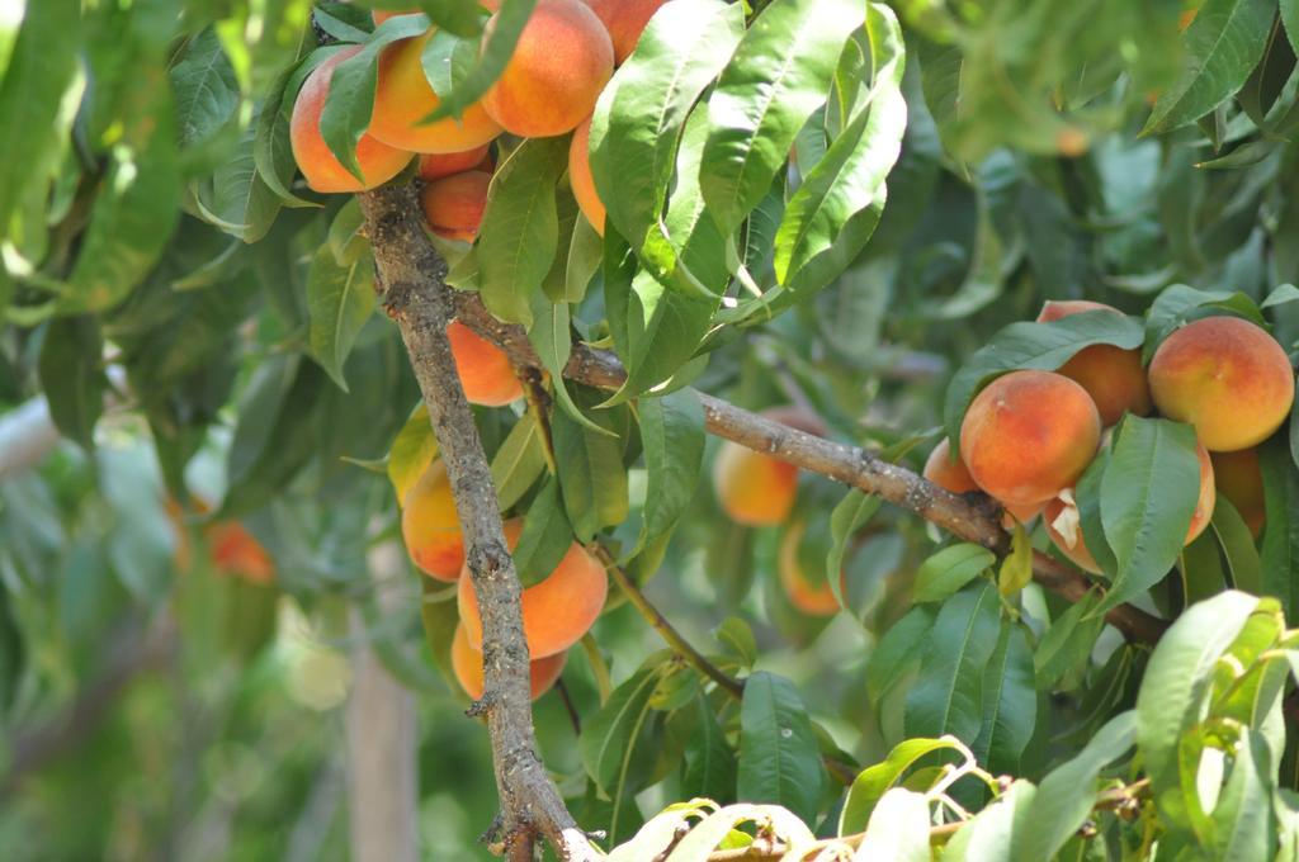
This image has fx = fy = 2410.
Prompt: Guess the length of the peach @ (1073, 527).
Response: ~8 cm

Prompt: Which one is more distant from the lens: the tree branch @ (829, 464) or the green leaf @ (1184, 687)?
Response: The tree branch

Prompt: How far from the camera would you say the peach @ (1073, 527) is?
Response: ~110 cm

